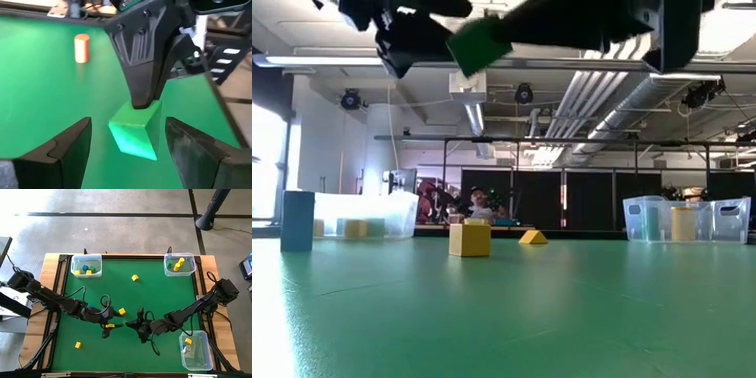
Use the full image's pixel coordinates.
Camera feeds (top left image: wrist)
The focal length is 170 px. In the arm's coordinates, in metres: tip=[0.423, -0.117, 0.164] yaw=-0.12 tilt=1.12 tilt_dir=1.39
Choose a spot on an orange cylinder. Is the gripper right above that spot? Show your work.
Orange cylinder: pixel (82, 48)
Where the gripper would land: (130, 125)
Gap right in the picture ≈ -0.070 m
Gap up in the picture ≈ 0.282 m
Picture right, in the arm's axes = (cos(yaw), sin(yaw)) = (cos(-0.12), sin(-0.12)) = (0.993, -0.120)
Picture up, in the arm's axes = (-sin(yaw), cos(yaw)) = (0.120, 0.993)
Move = gap right · picture right + gap up · picture up = -0.070 · (0.993, -0.120) + 0.282 · (0.120, 0.993) = (-0.036, 0.288) m
Goal = tip + move = (0.423, -0.117) + (-0.036, 0.288) = (0.387, 0.171) m
Length of the move = √((-0.036)² + 0.288²) = 0.290 m
Lined up (within 0.02 m)? 0.290 ≥ 0.02, so no
